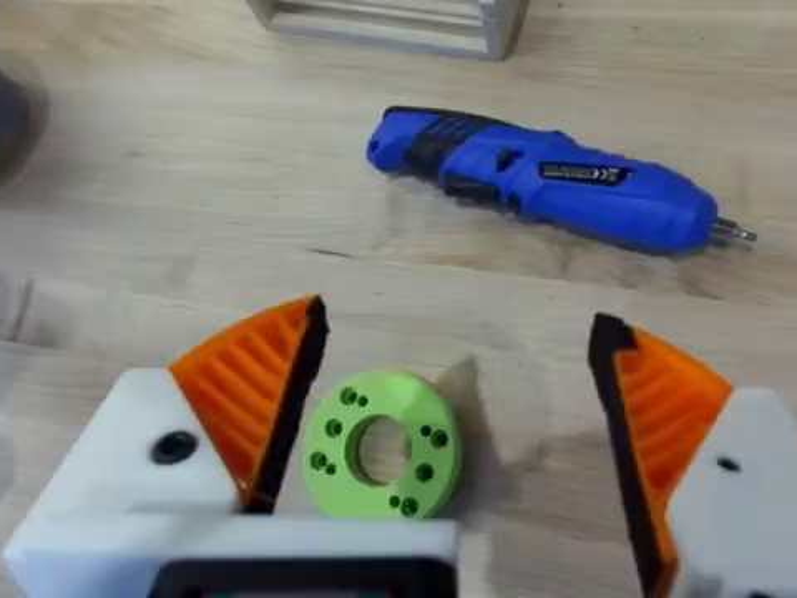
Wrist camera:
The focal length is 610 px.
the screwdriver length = 227 mm.
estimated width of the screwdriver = 45 mm.
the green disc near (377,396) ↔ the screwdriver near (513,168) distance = 147 mm.
